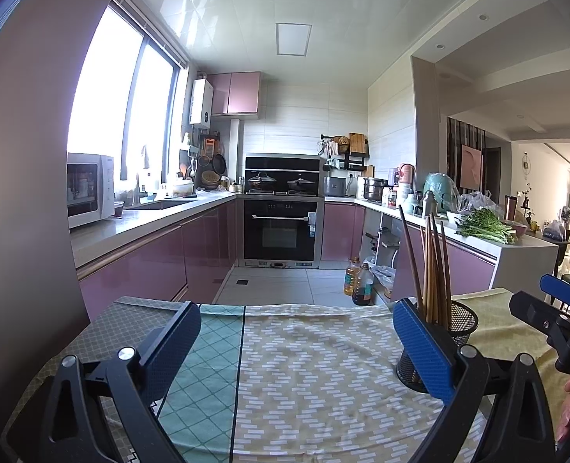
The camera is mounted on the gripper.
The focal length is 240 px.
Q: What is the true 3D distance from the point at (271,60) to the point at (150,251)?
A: Roughly 7.5 ft.
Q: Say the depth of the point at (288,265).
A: Roughly 8.2 ft.
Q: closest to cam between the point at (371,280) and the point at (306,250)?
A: The point at (371,280).
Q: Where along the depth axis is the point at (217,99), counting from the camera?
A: Roughly 7.8 ft.
